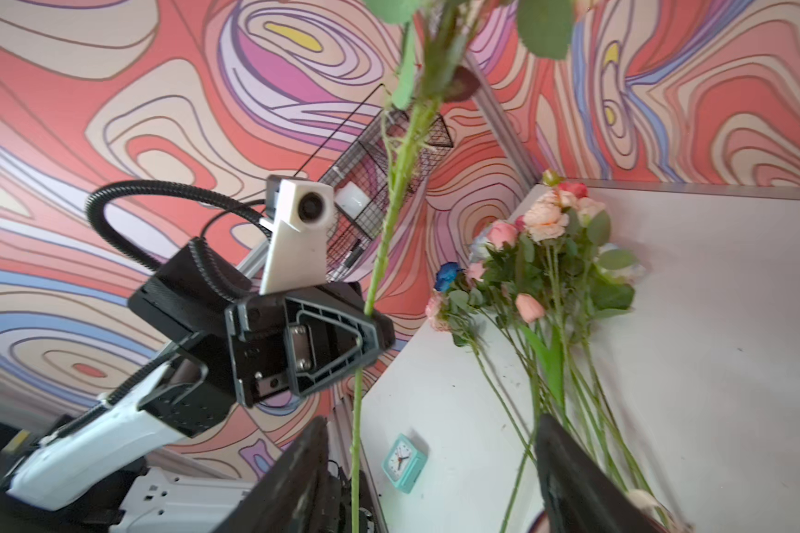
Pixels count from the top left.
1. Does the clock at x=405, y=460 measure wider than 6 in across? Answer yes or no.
no
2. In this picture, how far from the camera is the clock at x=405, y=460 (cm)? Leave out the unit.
52.0
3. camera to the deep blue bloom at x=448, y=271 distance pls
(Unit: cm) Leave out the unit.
65.2
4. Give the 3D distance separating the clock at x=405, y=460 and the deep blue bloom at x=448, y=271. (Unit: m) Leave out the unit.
0.328
